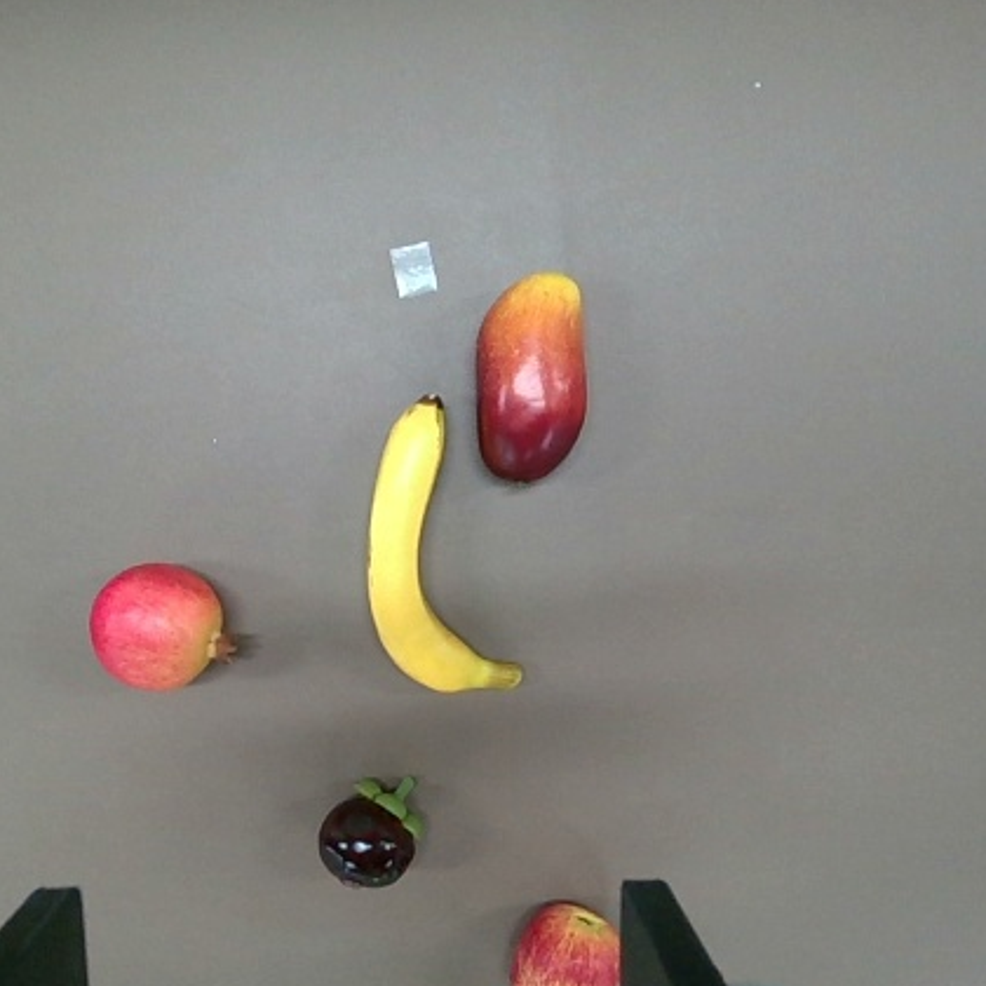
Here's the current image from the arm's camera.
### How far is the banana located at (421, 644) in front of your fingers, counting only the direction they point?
about 15.5 inches

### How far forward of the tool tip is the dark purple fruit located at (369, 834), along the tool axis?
about 15.2 inches

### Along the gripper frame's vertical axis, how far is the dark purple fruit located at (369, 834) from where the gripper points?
down 5.5 inches

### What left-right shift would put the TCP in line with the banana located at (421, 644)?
right 0.5 inches

